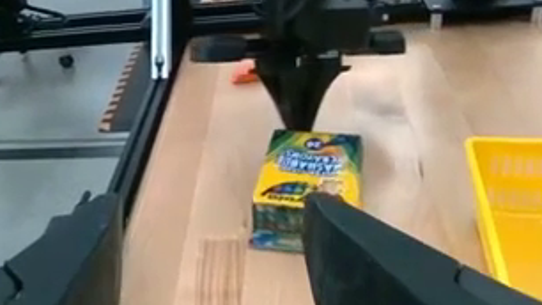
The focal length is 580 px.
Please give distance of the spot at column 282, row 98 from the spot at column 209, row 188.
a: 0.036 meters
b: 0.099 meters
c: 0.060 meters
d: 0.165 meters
b
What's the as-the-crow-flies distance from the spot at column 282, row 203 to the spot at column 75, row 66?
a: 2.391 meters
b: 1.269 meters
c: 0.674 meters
a
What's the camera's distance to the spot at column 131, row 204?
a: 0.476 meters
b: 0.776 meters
a
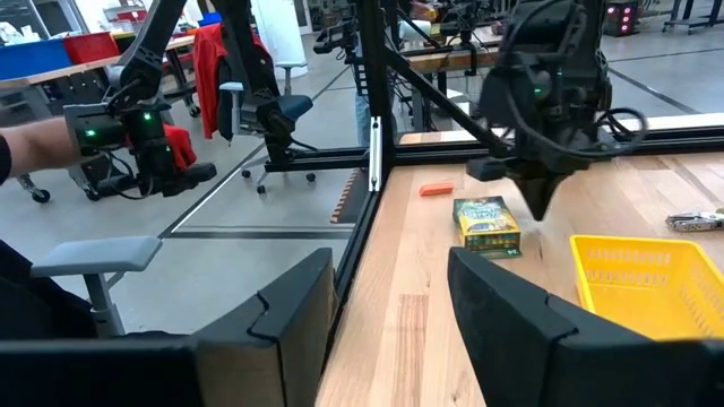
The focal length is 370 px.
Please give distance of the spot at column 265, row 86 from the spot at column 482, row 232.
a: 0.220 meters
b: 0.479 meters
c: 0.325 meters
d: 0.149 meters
b
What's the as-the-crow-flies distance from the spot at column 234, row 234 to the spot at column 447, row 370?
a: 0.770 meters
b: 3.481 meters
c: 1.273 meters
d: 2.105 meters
d
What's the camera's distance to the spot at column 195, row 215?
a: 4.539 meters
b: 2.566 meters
b
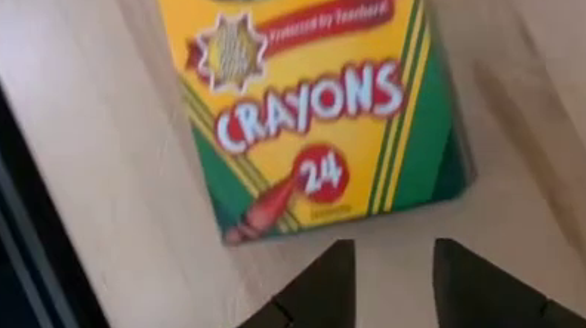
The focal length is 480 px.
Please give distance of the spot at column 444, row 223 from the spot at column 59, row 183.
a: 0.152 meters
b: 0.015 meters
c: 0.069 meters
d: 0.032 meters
a
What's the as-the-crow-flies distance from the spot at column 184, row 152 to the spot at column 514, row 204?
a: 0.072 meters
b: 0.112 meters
b
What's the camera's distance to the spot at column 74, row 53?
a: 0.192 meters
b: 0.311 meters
a
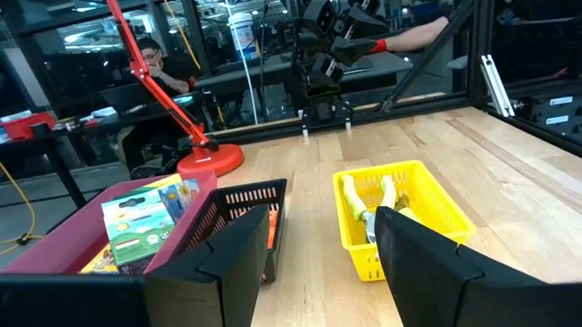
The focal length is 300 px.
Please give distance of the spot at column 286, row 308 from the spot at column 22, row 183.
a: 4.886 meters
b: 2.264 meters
a
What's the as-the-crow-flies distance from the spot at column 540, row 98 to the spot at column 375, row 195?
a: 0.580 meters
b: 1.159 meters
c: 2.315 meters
a
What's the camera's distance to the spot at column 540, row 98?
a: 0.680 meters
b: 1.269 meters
a
